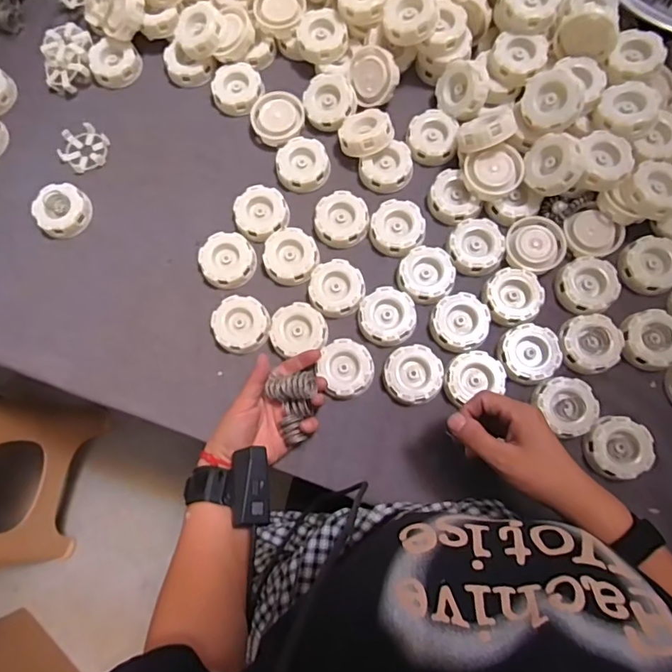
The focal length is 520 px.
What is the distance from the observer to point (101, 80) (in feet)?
2.165

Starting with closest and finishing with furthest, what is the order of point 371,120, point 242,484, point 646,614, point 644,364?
point 646,614 → point 242,484 → point 644,364 → point 371,120

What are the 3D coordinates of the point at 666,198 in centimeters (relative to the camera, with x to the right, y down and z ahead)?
(34.9, -14.5, 54.9)

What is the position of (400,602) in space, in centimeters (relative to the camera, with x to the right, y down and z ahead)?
(3.5, 14.4, 27.6)

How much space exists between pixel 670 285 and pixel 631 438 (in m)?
0.172

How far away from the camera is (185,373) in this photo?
0.581 metres

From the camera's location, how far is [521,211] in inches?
23.01

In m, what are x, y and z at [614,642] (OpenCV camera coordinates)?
(0.141, 0.155, 0.258)

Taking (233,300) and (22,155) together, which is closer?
(233,300)

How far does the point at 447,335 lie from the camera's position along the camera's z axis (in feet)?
1.832

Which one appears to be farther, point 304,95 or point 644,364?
point 304,95

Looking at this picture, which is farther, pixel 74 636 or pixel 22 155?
pixel 74 636

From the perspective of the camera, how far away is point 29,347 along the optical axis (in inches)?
23.13

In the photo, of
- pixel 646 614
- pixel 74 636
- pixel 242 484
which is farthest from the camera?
pixel 74 636

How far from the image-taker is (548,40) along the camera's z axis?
1.964ft

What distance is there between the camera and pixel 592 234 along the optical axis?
1.905 feet

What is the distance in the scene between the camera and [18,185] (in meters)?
0.638

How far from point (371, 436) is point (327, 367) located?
8.7 centimetres

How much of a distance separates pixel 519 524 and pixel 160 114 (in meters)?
0.615

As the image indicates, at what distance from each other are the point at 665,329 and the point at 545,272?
13.6 centimetres

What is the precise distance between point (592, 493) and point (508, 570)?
5.95 inches

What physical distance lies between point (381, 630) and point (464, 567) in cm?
6.7

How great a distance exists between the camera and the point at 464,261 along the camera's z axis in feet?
1.877
